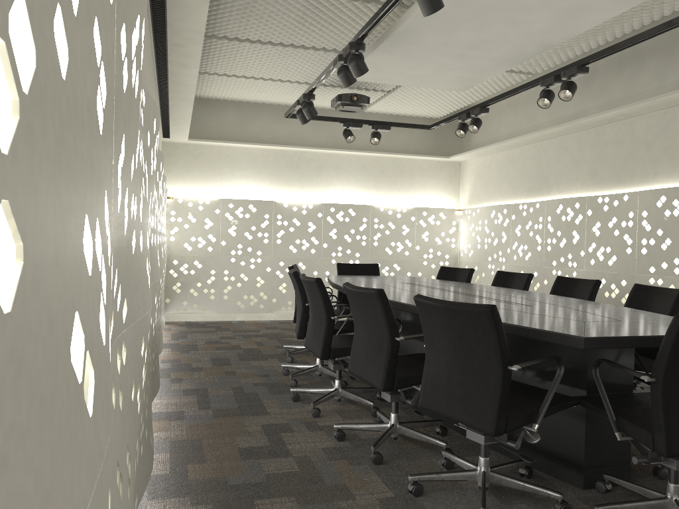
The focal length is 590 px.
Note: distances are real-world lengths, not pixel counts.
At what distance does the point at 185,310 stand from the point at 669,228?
4.88 meters

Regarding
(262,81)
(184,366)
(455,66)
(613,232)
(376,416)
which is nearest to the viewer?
(376,416)

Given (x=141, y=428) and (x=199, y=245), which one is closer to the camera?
(x=141, y=428)

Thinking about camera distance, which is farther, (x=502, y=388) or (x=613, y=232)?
(x=613, y=232)

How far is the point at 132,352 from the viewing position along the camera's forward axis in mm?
1295

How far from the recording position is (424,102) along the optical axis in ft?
21.0

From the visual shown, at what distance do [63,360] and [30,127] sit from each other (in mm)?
145

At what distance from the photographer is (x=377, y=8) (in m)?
3.86

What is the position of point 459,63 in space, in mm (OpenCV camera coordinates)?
(795, -1264, 3887)

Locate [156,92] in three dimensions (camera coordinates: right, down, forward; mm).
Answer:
(-1348, -1196, 4340)

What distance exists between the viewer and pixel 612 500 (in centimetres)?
222

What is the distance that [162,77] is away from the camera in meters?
3.94

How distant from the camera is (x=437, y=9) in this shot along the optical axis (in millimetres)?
2361

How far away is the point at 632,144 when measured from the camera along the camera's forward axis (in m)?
4.76

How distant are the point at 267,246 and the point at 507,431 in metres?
5.06

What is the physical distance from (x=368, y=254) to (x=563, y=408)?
5.05 meters

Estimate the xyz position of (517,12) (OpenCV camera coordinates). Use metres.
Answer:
(0.92, -1.24, 3.02)

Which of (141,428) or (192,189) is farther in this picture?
(192,189)

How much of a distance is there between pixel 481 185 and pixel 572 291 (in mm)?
3382

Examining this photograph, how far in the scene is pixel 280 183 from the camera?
6971 mm

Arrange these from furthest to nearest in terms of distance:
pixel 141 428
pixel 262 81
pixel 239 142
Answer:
pixel 239 142 > pixel 262 81 > pixel 141 428

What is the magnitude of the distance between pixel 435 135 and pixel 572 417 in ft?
18.3

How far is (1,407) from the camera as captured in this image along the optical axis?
257 mm
